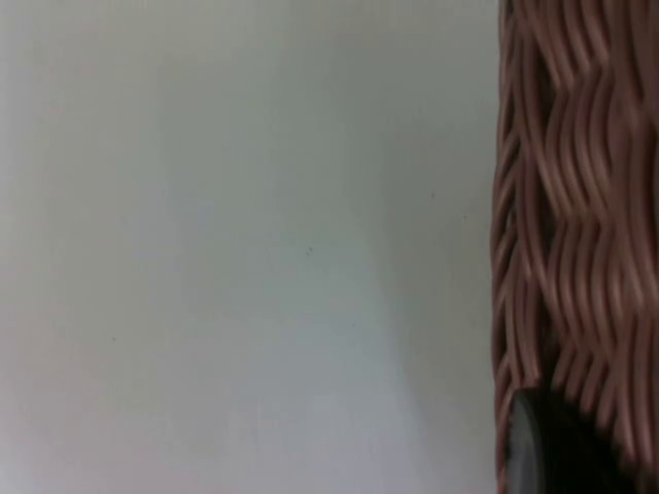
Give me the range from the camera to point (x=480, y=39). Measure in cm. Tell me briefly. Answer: 29.6 cm or so.
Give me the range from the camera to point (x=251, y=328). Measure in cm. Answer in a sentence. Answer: Its depth is about 24.3 cm.
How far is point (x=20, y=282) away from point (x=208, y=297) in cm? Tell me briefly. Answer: approx 6.3 cm
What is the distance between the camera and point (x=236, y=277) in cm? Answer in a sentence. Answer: The depth is 24.1 cm.
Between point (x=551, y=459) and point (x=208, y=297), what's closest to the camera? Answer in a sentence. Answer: Point (x=551, y=459) is in front.
